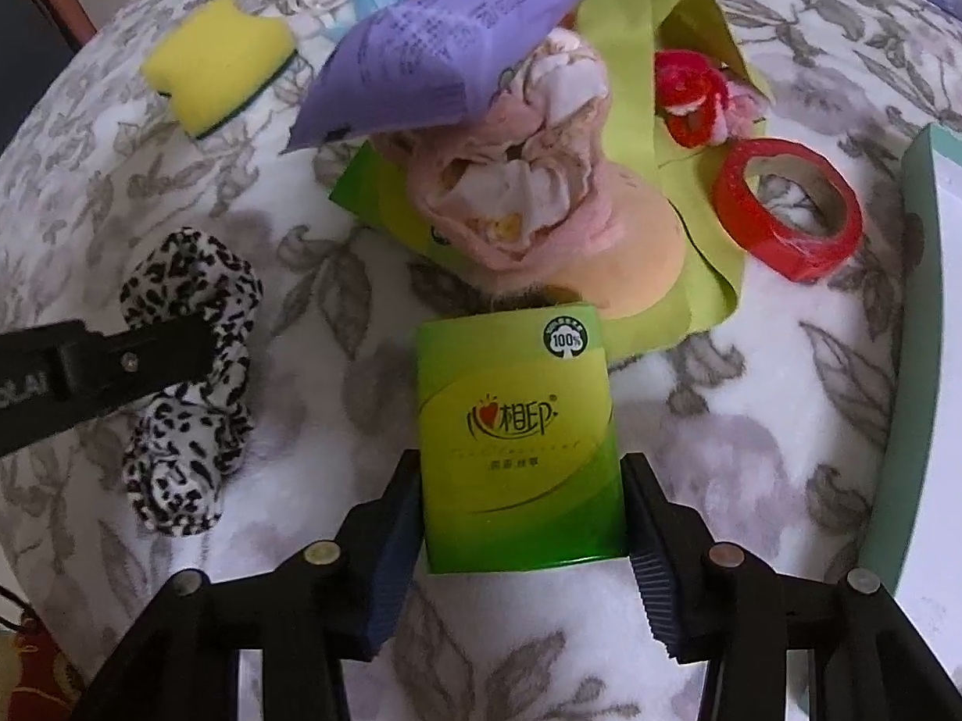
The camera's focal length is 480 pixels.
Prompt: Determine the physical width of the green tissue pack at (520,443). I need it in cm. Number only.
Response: 4.5

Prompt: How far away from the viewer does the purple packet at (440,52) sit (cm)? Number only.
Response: 9.7

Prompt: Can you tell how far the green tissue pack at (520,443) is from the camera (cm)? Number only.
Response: 10.6

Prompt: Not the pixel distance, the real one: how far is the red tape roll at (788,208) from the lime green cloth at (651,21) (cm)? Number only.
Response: 8.8

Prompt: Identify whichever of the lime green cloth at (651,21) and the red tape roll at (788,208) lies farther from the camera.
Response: red tape roll

